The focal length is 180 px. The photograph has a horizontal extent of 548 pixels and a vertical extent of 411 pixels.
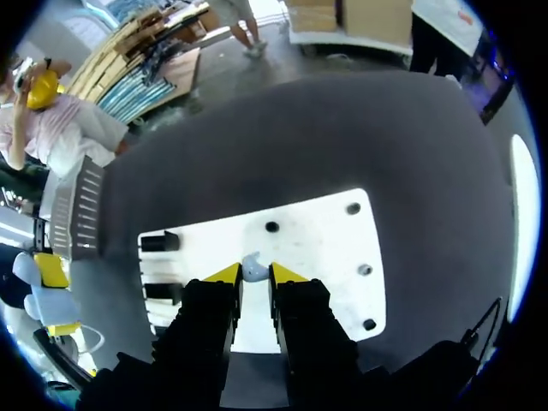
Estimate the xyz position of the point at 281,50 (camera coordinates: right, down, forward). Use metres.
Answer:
(0.164, -1.369, 1.232)

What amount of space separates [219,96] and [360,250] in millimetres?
1461

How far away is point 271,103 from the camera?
0.735ft

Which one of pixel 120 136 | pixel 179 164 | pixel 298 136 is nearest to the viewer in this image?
pixel 298 136

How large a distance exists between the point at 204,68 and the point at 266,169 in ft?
6.36

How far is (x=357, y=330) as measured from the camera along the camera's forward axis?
0.13m

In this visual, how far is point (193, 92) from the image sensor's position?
4.462 ft

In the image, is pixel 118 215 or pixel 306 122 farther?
pixel 118 215

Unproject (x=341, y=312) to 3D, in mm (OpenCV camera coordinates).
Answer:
(75, 108, 138)

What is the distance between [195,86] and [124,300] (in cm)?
176.6

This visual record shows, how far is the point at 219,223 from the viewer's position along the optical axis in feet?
0.63

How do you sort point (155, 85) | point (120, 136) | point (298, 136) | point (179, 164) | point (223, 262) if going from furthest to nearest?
point (155, 85)
point (120, 136)
point (179, 164)
point (298, 136)
point (223, 262)

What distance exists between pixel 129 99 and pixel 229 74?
938 millimetres

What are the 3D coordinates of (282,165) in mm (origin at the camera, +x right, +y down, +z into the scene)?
(21, -38, 197)

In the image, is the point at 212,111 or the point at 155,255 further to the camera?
the point at 212,111

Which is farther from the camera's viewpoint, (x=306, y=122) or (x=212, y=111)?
(x=212, y=111)

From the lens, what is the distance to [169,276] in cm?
19.1

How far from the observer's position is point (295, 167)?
7.59 inches

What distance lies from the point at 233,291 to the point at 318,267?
0.331 ft

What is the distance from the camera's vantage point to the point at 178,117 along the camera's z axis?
51.89 inches

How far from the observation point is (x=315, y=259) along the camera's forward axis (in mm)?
158

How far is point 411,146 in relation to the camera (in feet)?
0.53

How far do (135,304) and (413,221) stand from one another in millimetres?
393
